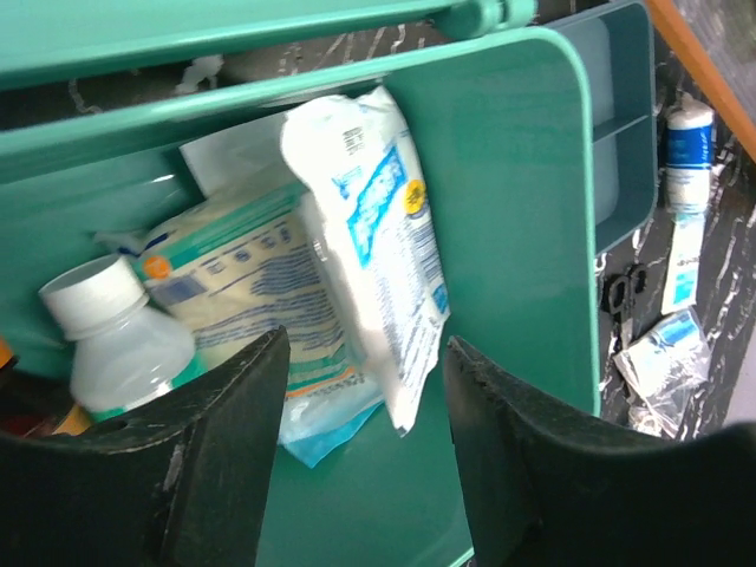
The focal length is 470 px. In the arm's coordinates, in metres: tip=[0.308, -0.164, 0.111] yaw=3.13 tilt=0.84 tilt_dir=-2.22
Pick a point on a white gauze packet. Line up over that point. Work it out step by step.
White gauze packet: pixel (347, 147)
Where the gripper would land: (323, 323)
Gap right in the image ~ 0.006 m
Gap up in the image ~ 0.062 m
Image right, in the arm's axes = (cos(yaw), sin(yaw)) = (cos(3.13), sin(3.13)) = (-1.000, 0.012)
Image up, in the arm's axes = (-sin(yaw), cos(yaw)) = (-0.012, -1.000)
Move = gap right * image right + gap up * image up = 0.006 * (-1.000, 0.012) + 0.062 * (-0.012, -1.000) = (-0.007, -0.062) m
Target = tip + move = (0.308, -0.164) + (-0.007, -0.062) = (0.301, -0.226) m
Length of the move = sqrt((-0.007)**2 + (-0.062)**2) = 0.062 m
Lined up before moving (within 0.02 m)? 0.062 >= 0.02, so no
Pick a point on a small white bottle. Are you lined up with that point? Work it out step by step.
Small white bottle: pixel (135, 354)
Where the gripper would land: (323, 323)
Gap right in the image ~ -0.062 m
Gap up in the image ~ -0.009 m
Image right, in the arm's axes = (cos(yaw), sin(yaw)) = (cos(3.13), sin(3.13)) = (-1.000, 0.012)
Image up, in the arm's axes = (-sin(yaw), cos(yaw)) = (-0.012, -1.000)
Move = gap right * image right + gap up * image up = -0.062 * (-1.000, 0.012) + (-0.009) * (-0.012, -1.000) = (0.062, 0.008) m
Target = tip + move = (0.308, -0.164) + (0.062, 0.008) = (0.370, -0.156) m
Length of the move = sqrt(0.062**2 + 0.008**2) = 0.063 m
Lined up (within 0.02 m)? 0.063 >= 0.02, so no
